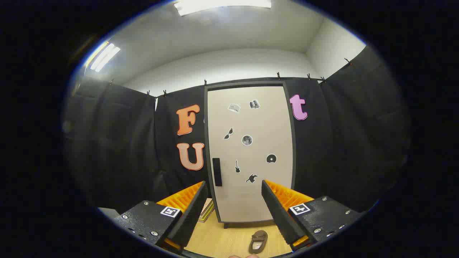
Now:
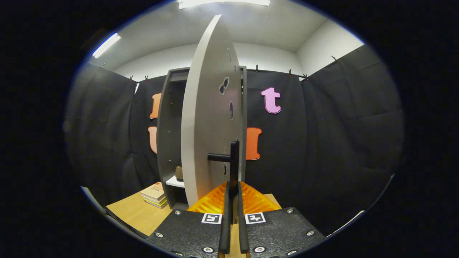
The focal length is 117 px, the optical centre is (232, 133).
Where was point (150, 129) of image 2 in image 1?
[179, 145]
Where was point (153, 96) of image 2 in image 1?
[178, 111]
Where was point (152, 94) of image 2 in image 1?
[176, 109]
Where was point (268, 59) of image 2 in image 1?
[282, 63]
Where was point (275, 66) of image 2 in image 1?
[291, 70]
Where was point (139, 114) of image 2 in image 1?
[164, 131]
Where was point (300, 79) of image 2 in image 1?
[319, 82]
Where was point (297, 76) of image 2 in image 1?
[315, 80]
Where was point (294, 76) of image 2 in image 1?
[313, 80]
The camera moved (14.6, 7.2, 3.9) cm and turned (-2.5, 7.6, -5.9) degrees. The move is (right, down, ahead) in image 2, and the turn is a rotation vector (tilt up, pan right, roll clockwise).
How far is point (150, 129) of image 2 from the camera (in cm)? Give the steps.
In image 1: (179, 145)
Lens distortion: too large to triangulate
Estimated depth ≈ 90.4 cm
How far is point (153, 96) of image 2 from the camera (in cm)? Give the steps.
In image 1: (178, 111)
Lens distortion: too large to triangulate
Estimated depth ≈ 92.0 cm
